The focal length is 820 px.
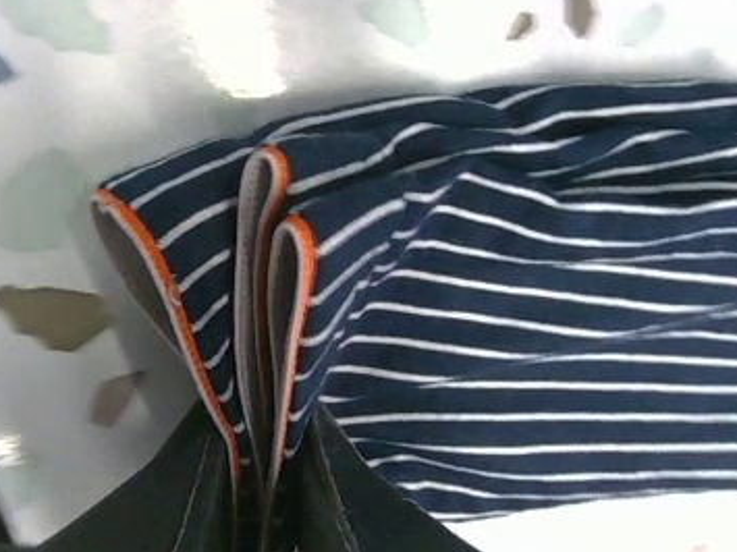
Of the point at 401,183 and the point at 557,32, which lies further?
the point at 557,32

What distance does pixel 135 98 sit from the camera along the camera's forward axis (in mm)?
132

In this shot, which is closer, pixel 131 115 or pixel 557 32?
pixel 131 115

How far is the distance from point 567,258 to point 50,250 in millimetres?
96

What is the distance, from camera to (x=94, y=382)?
143mm

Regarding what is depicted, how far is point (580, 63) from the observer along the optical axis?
0.533ft

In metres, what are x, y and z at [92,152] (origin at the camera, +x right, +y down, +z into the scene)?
(-0.045, -0.020, 0.131)

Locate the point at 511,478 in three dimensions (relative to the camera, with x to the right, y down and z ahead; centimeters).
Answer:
(3.0, 4.3, 17.6)

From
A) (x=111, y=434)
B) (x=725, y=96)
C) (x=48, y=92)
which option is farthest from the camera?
(x=725, y=96)

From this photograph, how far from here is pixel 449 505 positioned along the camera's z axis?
17.3 centimetres

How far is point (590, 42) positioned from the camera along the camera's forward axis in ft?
0.53

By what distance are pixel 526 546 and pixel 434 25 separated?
0.399 ft

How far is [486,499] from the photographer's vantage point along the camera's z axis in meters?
0.18

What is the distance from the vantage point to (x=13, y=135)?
12.6cm

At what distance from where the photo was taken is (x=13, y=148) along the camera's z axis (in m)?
0.13

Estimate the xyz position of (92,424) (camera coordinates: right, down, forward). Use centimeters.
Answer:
(-5.1, 2.7, 14.5)

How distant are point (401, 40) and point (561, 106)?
0.03 meters

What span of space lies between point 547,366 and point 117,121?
97 mm

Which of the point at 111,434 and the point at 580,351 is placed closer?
the point at 111,434

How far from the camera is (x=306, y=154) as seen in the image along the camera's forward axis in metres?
0.12

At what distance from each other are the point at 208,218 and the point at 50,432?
0.183 feet

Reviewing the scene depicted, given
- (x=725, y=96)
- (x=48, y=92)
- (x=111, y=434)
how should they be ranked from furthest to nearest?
(x=725, y=96)
(x=111, y=434)
(x=48, y=92)

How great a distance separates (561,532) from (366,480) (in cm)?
11.5
